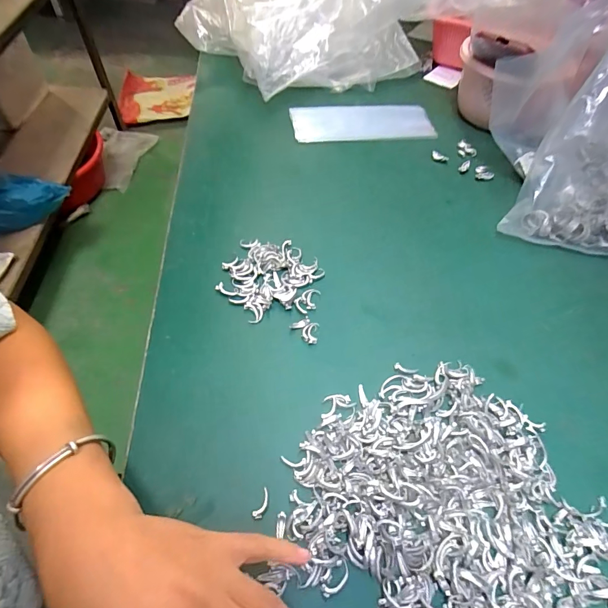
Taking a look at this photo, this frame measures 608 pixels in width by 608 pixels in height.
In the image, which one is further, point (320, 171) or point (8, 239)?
point (8, 239)

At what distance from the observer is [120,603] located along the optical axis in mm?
178

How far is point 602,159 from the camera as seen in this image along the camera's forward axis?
0.478m

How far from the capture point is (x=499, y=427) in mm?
301

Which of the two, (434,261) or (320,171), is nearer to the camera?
(434,261)

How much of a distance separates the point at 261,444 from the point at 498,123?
0.457 metres

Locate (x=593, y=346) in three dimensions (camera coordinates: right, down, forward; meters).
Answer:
(0.270, 0.039, 0.361)

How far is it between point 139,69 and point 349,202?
217.7cm

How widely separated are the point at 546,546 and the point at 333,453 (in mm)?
153

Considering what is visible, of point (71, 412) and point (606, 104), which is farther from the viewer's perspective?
point (606, 104)

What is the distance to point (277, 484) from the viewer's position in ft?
0.898

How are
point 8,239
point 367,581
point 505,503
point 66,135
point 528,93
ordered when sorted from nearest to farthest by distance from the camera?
1. point 367,581
2. point 505,503
3. point 528,93
4. point 8,239
5. point 66,135

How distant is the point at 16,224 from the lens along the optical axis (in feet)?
3.455

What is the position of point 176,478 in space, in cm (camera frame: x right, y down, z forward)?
(-9.0, 12.3, 27.3)

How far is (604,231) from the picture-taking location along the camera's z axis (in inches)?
16.63

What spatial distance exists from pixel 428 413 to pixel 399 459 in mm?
48

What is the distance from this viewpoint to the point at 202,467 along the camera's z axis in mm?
280

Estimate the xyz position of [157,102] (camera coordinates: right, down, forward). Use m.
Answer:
(-0.703, -0.964, 1.853)

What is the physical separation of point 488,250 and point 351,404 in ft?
0.795

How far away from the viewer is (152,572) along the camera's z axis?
19.0 cm

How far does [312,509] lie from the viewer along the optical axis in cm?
26.4

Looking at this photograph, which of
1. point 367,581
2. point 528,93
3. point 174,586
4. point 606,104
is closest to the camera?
point 174,586

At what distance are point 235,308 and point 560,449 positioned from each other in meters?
0.292
